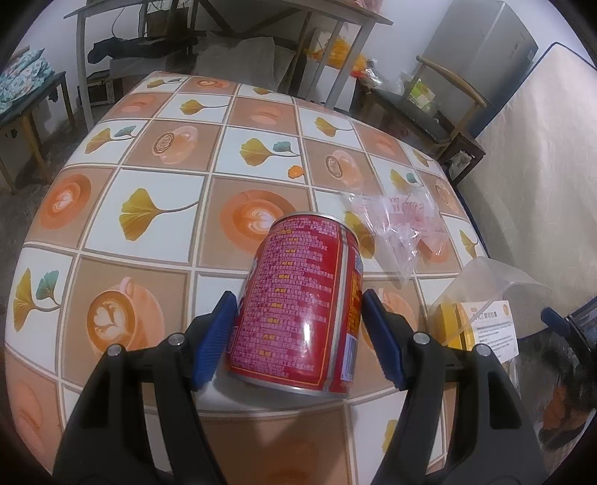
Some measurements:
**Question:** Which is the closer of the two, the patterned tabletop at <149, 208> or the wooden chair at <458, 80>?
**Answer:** The patterned tabletop

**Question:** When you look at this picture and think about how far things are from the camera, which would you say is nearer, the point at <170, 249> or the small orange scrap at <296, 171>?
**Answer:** The point at <170, 249>

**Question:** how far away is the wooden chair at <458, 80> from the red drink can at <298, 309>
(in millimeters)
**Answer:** 1325mm

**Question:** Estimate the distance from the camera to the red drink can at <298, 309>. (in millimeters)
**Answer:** 86mm

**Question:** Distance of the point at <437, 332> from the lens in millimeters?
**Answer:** 157mm

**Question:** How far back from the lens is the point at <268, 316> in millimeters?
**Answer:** 86mm

